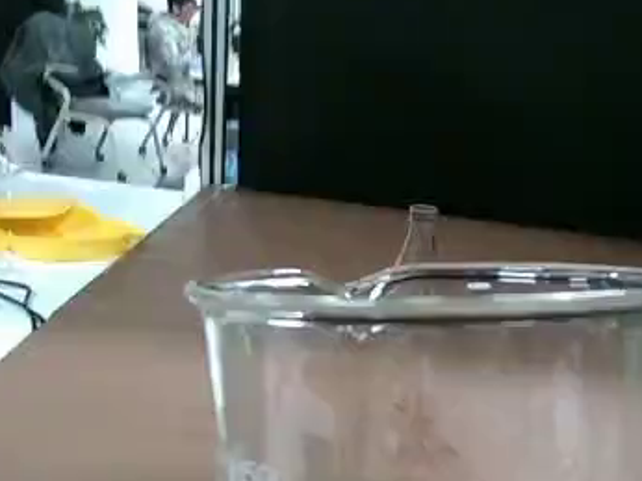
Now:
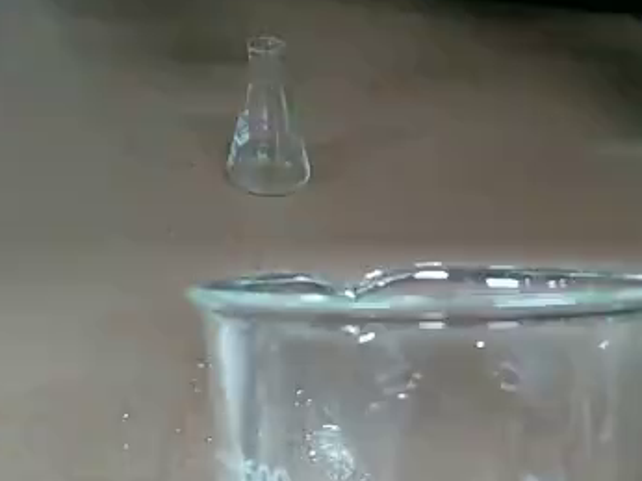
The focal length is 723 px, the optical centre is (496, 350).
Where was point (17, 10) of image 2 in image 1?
[227, 217]
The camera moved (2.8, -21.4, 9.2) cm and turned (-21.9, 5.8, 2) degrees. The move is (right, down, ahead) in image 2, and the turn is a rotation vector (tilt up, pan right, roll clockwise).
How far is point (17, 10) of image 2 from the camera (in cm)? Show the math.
In image 1: (227, 217)
Lens distortion: too large to triangulate
Depth ≈ 96.5 cm
